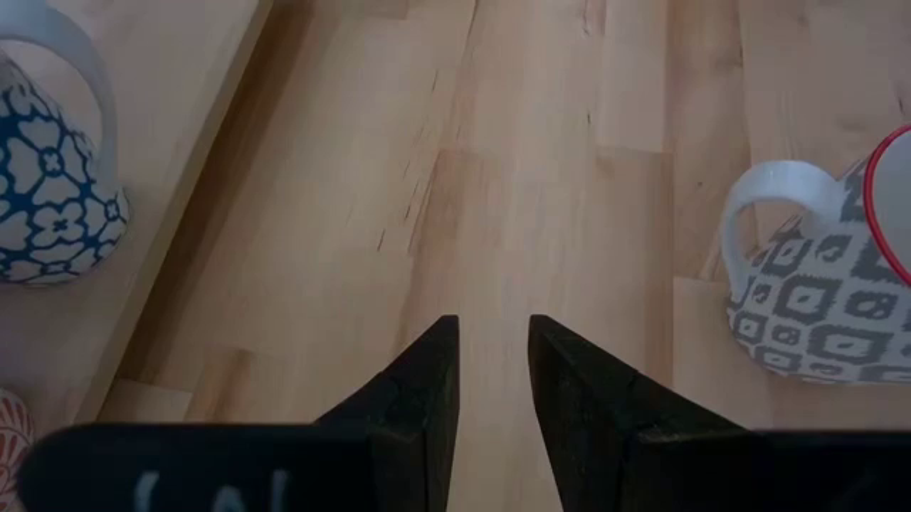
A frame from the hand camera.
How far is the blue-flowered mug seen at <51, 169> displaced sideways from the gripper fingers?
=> 157 millimetres to the left.
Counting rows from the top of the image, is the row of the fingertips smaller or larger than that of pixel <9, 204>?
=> Larger.
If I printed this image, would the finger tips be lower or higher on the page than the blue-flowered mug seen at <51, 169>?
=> Lower.
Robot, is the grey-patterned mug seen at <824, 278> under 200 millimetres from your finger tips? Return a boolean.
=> True
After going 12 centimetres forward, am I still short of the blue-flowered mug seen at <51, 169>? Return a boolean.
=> False
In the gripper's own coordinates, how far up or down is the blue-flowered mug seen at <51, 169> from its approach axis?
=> 30 millimetres up.
